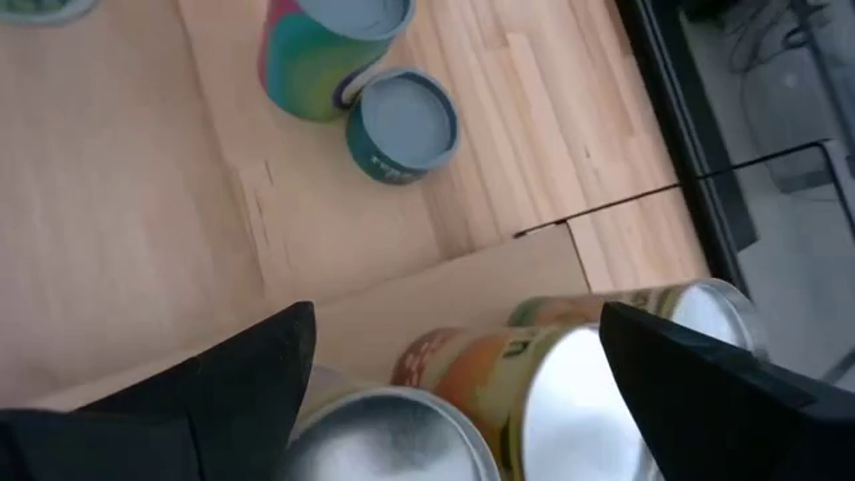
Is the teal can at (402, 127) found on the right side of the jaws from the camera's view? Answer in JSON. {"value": false}
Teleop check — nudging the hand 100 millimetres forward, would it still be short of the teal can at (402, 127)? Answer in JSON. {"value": true}
